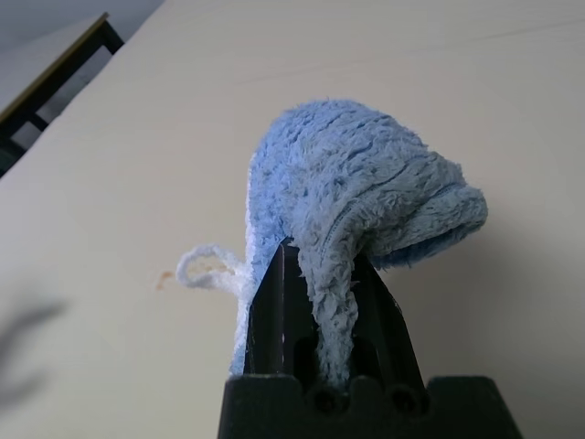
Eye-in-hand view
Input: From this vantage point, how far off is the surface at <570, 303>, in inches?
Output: 7 inches
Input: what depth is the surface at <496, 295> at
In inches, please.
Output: 8 inches
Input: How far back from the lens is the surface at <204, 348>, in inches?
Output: 11 inches
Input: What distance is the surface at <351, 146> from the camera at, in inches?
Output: 4 inches
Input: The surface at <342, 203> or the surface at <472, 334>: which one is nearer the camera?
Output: The surface at <342, 203>
